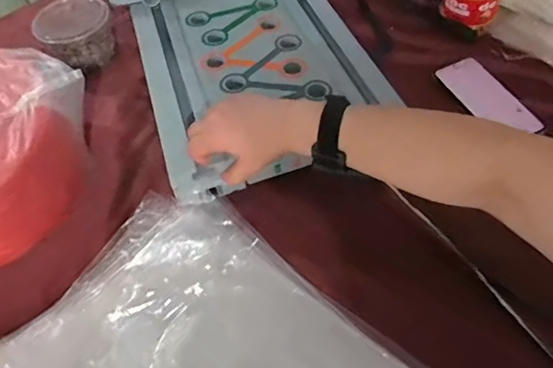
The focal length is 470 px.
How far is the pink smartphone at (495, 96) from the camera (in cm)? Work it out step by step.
Opposite edges: (455, 62), (530, 133)
Actual span across the line of sight ≈ 14.7 cm
Span in the image = √((530 - 455)² + (133 - 62)²) = 103 px
Distance = focal length × actual span / span in the image = 470 × 14.7 / 103 = 67.1 cm
